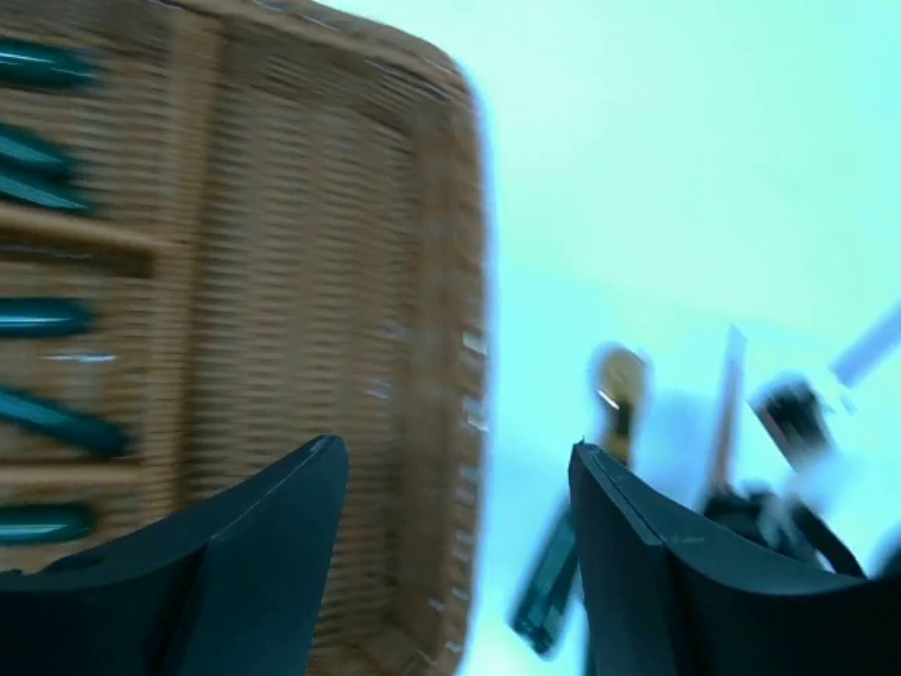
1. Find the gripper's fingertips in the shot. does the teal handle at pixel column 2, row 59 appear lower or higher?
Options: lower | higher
higher
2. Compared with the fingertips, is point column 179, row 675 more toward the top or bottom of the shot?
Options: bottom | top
bottom
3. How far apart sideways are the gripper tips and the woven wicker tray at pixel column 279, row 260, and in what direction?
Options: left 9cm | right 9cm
left 9cm
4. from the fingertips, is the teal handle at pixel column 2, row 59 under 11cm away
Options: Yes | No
No
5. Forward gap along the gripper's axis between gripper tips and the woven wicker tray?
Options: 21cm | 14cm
14cm
